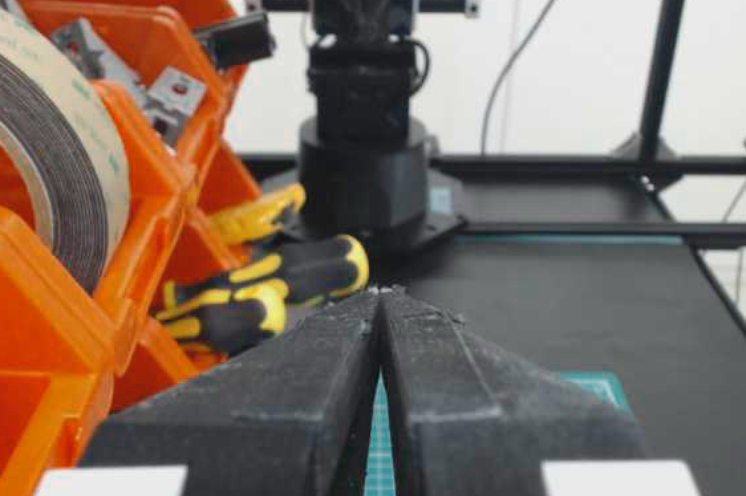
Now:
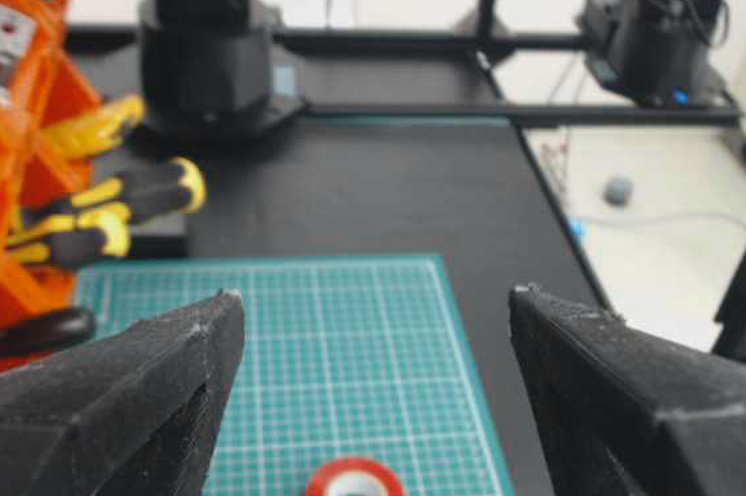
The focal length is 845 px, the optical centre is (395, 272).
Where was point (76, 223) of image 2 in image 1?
[232, 296]
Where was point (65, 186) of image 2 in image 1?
[222, 266]
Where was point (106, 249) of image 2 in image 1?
[263, 325]
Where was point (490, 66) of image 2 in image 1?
[656, 190]
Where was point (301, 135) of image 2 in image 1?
[460, 252]
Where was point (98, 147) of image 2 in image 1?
[258, 233]
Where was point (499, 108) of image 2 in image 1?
[669, 226]
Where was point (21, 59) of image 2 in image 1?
[190, 119]
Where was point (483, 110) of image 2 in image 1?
[652, 228]
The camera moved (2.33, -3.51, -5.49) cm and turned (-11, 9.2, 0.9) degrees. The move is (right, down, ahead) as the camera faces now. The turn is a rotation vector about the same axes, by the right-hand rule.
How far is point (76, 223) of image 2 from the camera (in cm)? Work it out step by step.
Same point in image 1: (232, 296)
Lens distortion: small
Without the rotation = (232, 296) rotated by (11, -9.2, -0.9) degrees = (81, 133)
Parallax in y = 133 - 223 = -90 px
Pixels from centre = 133 - 272 = -139 px
Depth = (focal length * move down - pixels from centre * move ahead) / parallax = (845 * (-3.51) - (-139) * (-5.49)) / (-90) = (-2965.95 - 763.11) / (-90) = -3729.06 / (-90) = 41.4 cm
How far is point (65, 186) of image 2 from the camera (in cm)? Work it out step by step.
Same point in image 1: (222, 266)
Lens distortion: small
Without the rotation = (222, 266) rotated by (11, -9.2, -0.9) degrees = (68, 101)
Parallax in y = 101 - 186 = -85 px
Pixels from centre = 101 - 272 = -171 px
Depth = (focal length * move down - pixels from centre * move ahead) / parallax = (845 * (-3.51) - (-171) * (-5.49)) / (-85) = (-2965.95 - 938.79) / (-85) = -3904.74 / (-85) = 45.9 cm
